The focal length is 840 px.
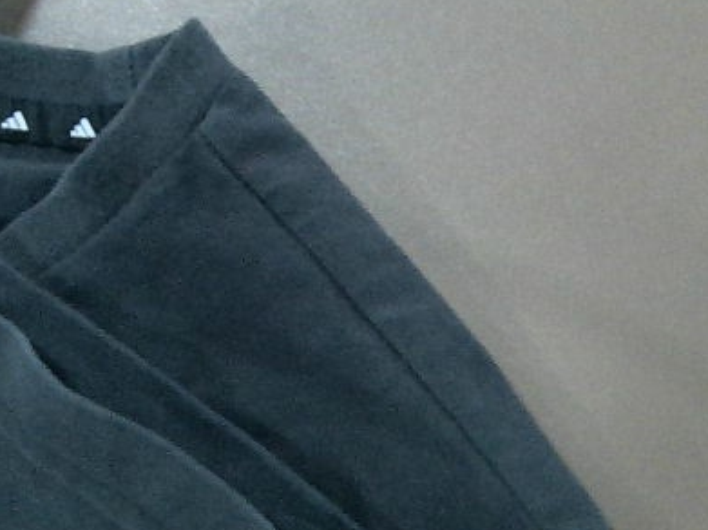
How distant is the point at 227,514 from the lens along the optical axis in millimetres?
166

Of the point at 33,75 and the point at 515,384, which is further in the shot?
the point at 33,75

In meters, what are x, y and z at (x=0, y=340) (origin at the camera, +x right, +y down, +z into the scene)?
(-0.077, 0.017, 0.178)

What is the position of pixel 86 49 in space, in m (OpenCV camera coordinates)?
(-0.065, -0.052, 0.200)

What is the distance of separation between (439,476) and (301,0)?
11.0 centimetres

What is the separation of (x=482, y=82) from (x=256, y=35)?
53 millimetres

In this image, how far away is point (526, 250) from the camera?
0.176 meters

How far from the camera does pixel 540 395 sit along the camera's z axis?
0.170 meters

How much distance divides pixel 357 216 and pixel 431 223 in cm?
1.7

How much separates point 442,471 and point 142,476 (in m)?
0.062

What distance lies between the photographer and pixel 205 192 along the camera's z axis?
17.4 centimetres

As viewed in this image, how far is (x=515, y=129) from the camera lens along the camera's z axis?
0.594 ft

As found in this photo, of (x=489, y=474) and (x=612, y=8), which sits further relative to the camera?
(x=612, y=8)

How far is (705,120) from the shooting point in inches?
6.92

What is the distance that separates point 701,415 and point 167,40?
0.447 ft

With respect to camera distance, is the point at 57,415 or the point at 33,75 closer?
the point at 57,415

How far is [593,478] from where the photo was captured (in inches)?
6.51

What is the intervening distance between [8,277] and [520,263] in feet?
0.366

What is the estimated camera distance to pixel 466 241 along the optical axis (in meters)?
0.178

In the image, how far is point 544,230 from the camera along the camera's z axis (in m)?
0.176

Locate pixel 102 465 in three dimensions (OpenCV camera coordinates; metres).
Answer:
(-0.053, 0.042, 0.171)
